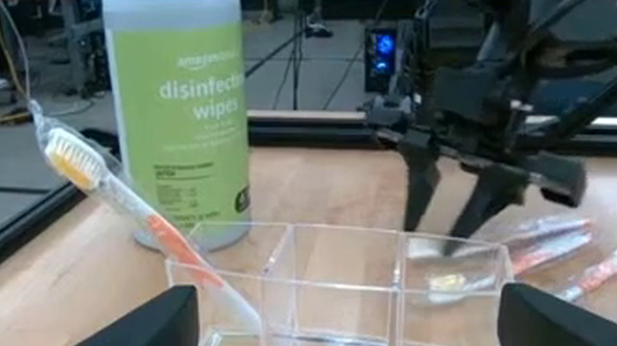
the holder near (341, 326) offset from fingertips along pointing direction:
27 cm.
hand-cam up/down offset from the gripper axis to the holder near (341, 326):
17 cm down.
